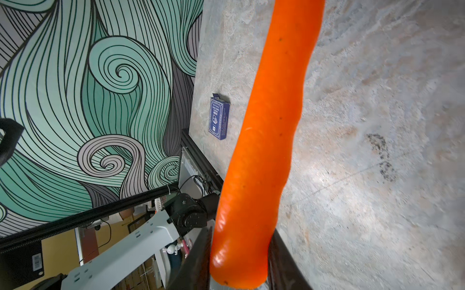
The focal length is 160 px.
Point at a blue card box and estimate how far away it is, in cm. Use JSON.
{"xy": [219, 118], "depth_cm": 40.6}
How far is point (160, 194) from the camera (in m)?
0.741
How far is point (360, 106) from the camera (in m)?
0.204
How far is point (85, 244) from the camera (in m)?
0.732
